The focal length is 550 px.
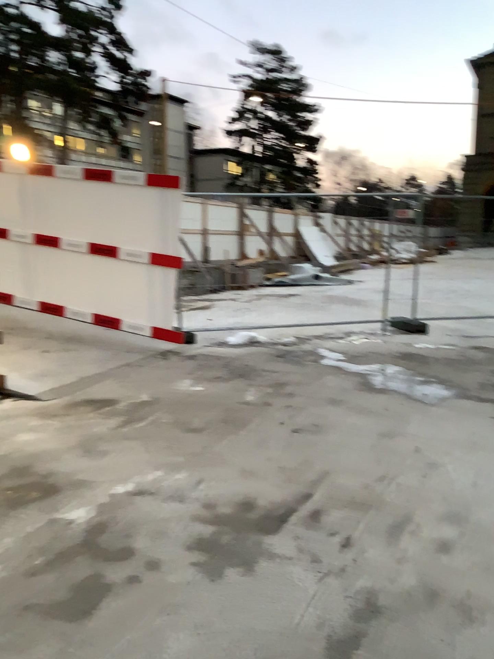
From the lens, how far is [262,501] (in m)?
3.00

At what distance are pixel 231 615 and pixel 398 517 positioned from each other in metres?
1.12

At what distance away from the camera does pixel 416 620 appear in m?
2.10

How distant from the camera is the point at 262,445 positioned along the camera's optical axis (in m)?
3.78

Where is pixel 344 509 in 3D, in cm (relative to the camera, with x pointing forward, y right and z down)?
(292, 53, 100)

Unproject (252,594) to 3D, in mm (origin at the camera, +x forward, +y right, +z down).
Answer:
(2234, 25, 1113)

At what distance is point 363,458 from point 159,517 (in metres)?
1.41

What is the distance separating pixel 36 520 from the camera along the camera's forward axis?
109 inches

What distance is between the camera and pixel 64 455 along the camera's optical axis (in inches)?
140

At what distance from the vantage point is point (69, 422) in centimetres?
417

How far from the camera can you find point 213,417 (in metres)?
4.29

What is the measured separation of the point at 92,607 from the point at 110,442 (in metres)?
1.69

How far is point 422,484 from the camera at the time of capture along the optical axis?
3201 mm

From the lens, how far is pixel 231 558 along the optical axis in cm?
248

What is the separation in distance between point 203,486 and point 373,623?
52.1 inches

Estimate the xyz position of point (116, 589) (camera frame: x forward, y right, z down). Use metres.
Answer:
(2.25, -0.54, 1.10)
